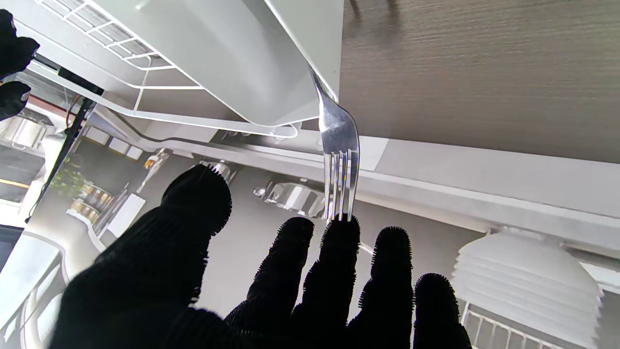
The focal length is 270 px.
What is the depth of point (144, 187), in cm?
63.8
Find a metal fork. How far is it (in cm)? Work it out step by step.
Location: (336, 124)
Endpoints: (322, 144), (358, 141)
Size in the image = √((358 − 322)² + (144 − 141)²) = 36 px
Real size ≈ 1.6 cm
Distance from the camera = focal length × real size / size in the image = 270 × 1.6 / 36 = 12.0 cm
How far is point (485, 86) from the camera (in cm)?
22.0
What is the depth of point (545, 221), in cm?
24.9
